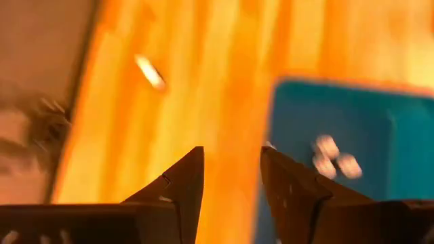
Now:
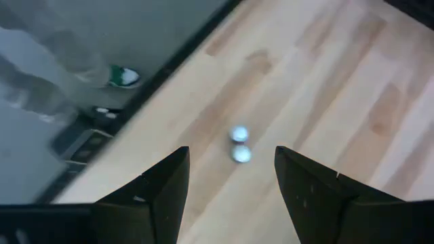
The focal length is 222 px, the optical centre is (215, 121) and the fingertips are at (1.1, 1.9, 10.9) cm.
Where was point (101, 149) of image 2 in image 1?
[68, 137]
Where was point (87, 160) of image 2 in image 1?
[60, 149]
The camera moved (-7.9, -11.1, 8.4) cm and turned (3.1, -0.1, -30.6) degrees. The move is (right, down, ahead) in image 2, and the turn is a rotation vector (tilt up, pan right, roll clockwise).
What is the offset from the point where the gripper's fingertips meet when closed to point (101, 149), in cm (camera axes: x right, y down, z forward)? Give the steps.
In image 1: (68, 137)
Lens distortion: small
Without the rotation = (68, 137) rotated by (-3.1, 0.1, 30.6) degrees = (78, 72)
Disparity in y = 72 - 149 = -77 px
Pixels from centre = 72 - 121 = -49 px
Depth = (focal length × move down - pixels from centre × move ahead) / disparity = (222 × (-11.1) - (-49) × 8.4) / (-77) = (-2464.2 - (-411.6)) / (-77) = -2052.6 / (-77) = 26.7 cm
Right of the camera = (x - centre x) × depth / focal length = (101 - 215) × 26.7 / 222 = -13.7 cm
Down from the camera = (y - centre y) × depth / focal length = (149 - 121) × 26.7 / 222 = 3.4 cm
From the fingertips = (right, down, depth) - fingertips = (-13.7, 3.4, 26.7) - (1.1, 1.9, 10.9) = (-14.8, 1.5, 15.8) cm
Between the fingers? no
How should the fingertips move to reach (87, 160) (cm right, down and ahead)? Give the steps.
In image 1: (60, 149)
Lens distortion: small
Without the rotation = (60, 149) rotated by (-3.1, 0.1, 30.6) degrees = (65, 78)
Disparity in y = 78 - 160 = -82 px
Pixels from centre = 78 - 121 = -43 px
Depth = (focal length × move down - pixels from centre × move ahead) / disparity = (222 × (-11.1) - (-43) × 8.4) / (-82) = (-2464.2 - (-361.2)) / (-82) = -2103 / (-82) = 25.6 cm
Right of the camera = (x - centre x) × depth / focal length = (87 - 215) × 25.6 / 222 = -14.8 cm
Down from the camera = (y - centre y) × depth / focal length = (160 - 121) × 25.6 / 222 = 4.5 cm
From the fingertips = (right, down, depth) - fingertips = (-14.8, 4.5, 25.6) - (1.1, 1.9, 10.9) = (-15.9, 2.6, 14.7) cm
Between the fingers? no
